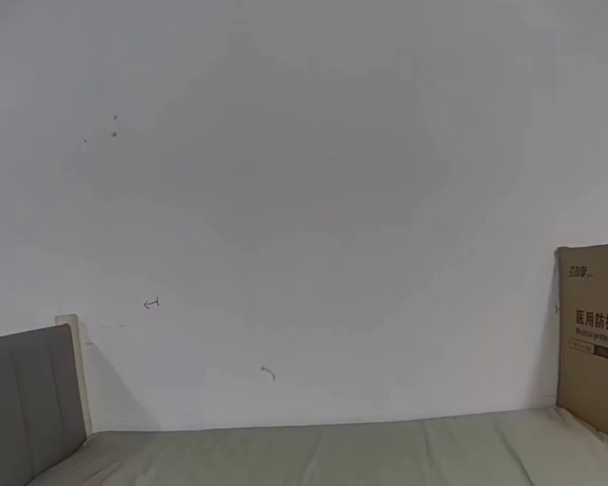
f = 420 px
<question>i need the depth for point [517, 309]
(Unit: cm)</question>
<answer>120.0cm</answer>
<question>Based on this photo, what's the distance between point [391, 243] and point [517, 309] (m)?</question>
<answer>0.447m</answer>
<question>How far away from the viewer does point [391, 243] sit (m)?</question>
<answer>1.209m</answer>
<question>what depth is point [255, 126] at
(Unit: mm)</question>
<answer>1233mm</answer>
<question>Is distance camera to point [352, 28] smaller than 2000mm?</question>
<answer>yes</answer>
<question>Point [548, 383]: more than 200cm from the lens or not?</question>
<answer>no</answer>
